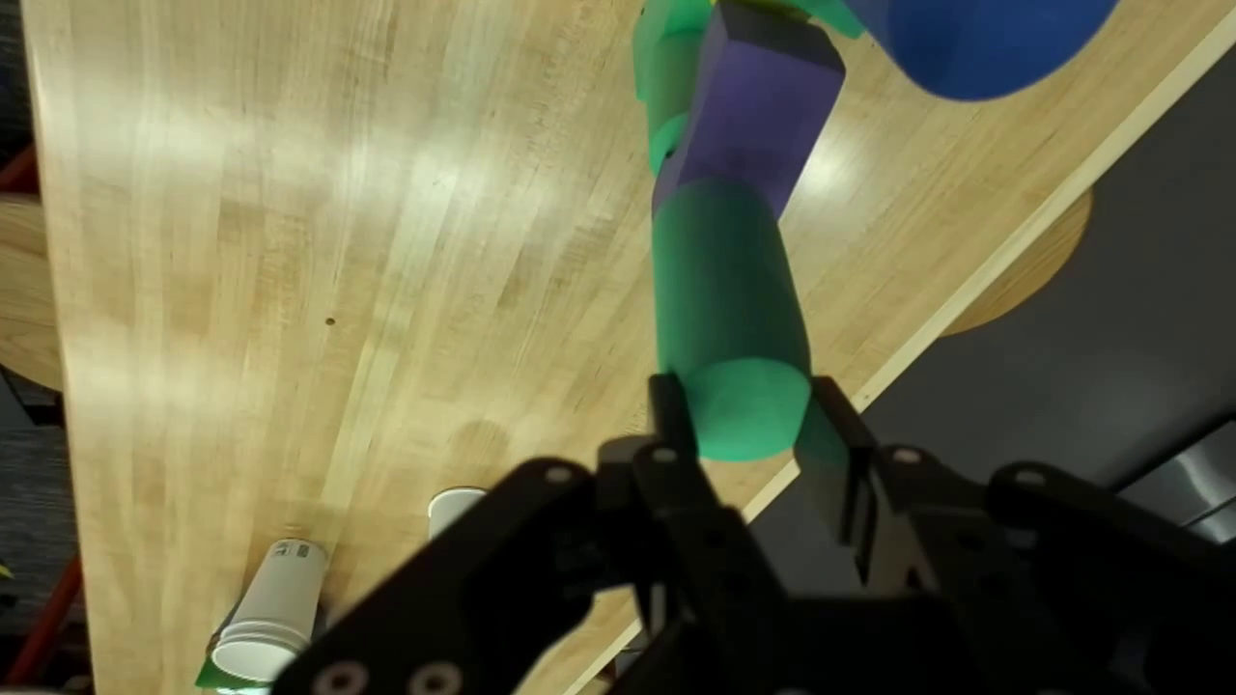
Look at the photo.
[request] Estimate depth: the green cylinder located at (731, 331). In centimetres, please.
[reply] roughly 15.8 centimetres
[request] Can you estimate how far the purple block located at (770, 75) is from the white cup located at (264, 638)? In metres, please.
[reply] roughly 0.648 metres
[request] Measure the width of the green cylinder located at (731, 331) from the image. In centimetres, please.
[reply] roughly 3.5 centimetres
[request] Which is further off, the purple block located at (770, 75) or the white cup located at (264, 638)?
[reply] the white cup
